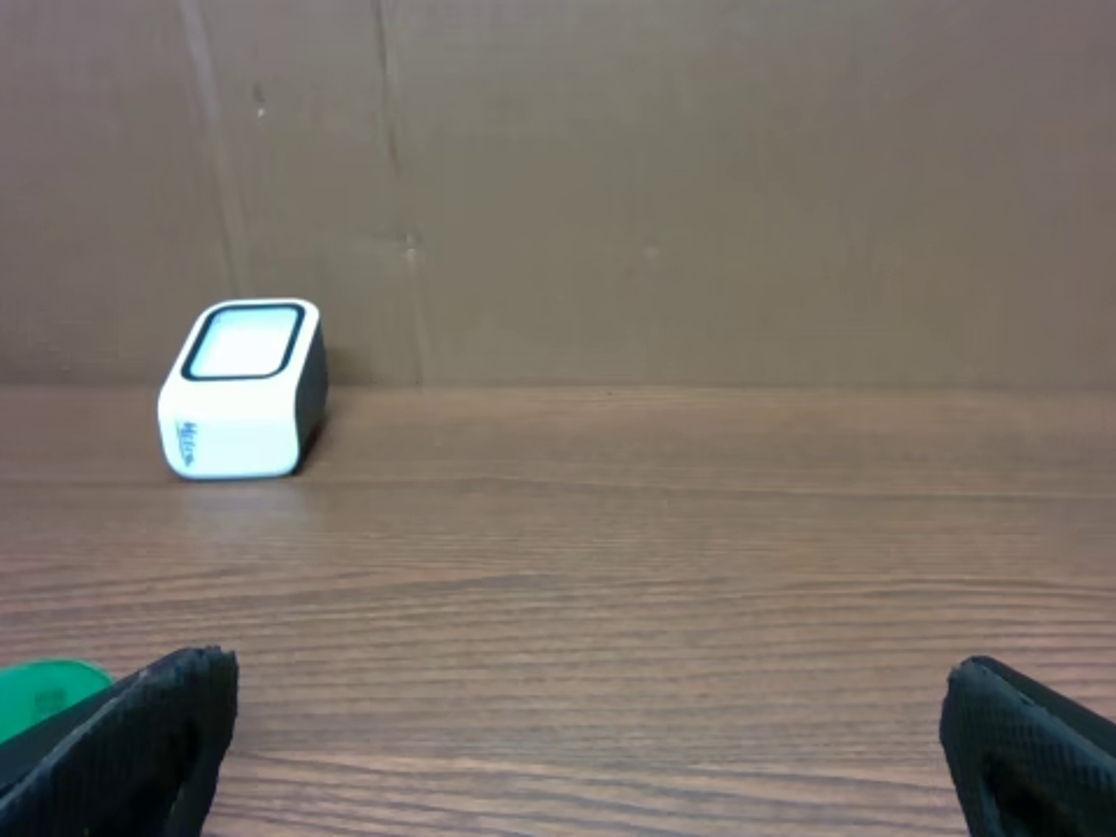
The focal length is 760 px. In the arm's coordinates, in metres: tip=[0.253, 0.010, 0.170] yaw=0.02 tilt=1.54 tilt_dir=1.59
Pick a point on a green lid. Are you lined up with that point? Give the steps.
Green lid: at (17, 696)
Where the gripper would land if it went straight down: below the picture
Error right in the picture: about -0.175 m
Error up in the picture: about 0.095 m
Picture right, in the arm's axes = (cos(yaw), sin(yaw)) = (cos(0.02), sin(0.02)) = (1.000, 0.020)
Picture up, in the arm's axes = (-sin(yaw), cos(yaw)) = (-0.020, 1.000)
Move = error right * picture right + error up * picture up = -0.175 * (1.000, 0.020) + 0.095 * (-0.020, 1.000) = (-0.177, 0.091) m
New position = tip + move = (0.253, 0.010) + (-0.177, 0.091) = (0.076, 0.101) m
Length of the move = sqrt((-0.177)^2 + 0.091^2) = 0.199 m
Lined up (within 0.02 m)? 0.199 >= 0.02, so no
